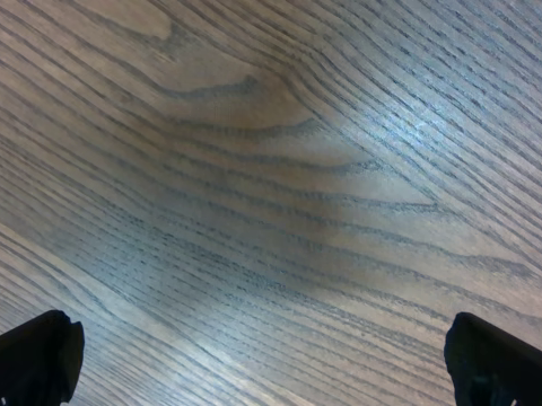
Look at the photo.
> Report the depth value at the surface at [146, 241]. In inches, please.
7 in
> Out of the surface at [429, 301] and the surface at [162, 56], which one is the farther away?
The surface at [429, 301]
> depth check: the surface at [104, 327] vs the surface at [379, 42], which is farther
The surface at [104, 327]
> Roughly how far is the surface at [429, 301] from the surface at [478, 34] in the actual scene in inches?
5 in
